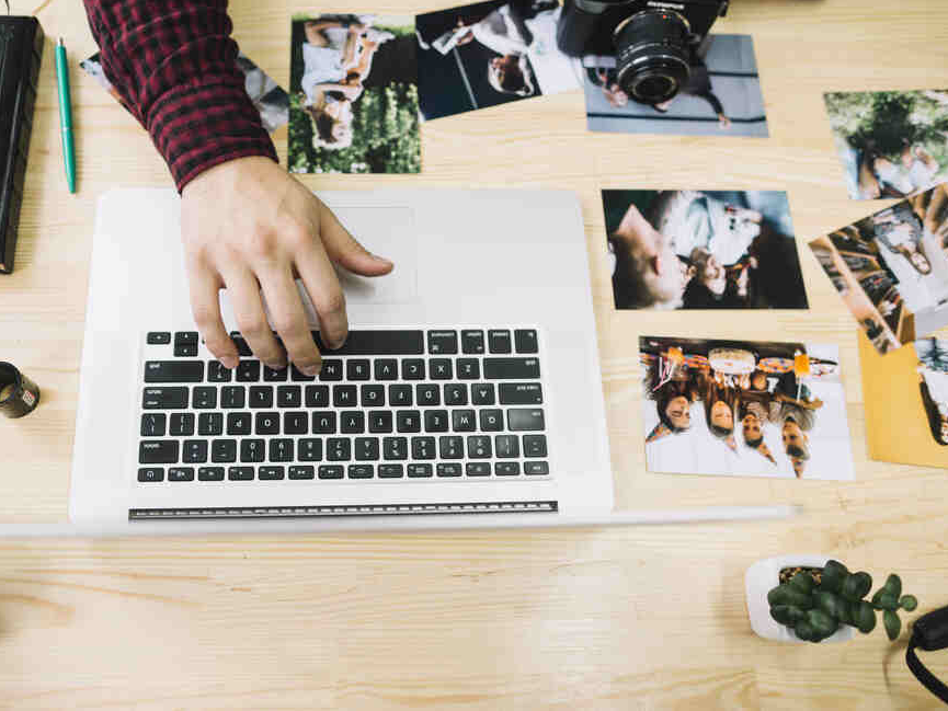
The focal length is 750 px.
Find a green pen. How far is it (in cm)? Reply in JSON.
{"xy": [66, 114], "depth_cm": 59.4}
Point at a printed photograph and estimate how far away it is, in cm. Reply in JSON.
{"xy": [744, 409], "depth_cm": 54.5}
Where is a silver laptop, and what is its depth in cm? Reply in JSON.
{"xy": [376, 404], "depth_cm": 51.4}
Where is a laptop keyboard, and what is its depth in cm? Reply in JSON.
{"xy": [346, 410], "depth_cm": 51.2}
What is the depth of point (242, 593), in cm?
50.7
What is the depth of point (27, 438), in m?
0.529
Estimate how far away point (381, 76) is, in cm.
61.7
